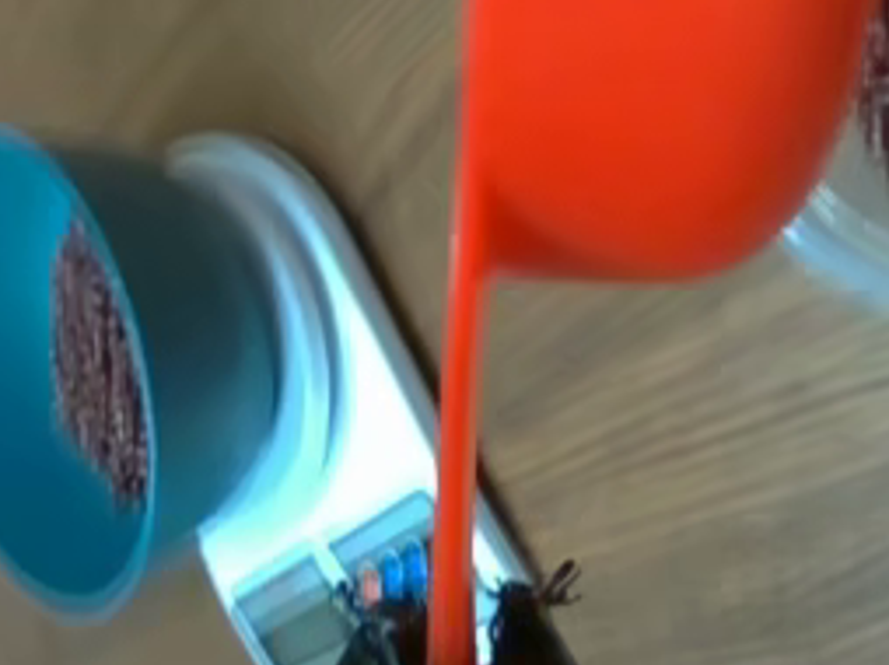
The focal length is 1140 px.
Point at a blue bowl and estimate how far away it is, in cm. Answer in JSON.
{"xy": [1, 194], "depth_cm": 41.7}
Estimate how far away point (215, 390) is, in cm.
35.4
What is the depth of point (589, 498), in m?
0.36
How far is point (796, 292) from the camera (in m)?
0.30
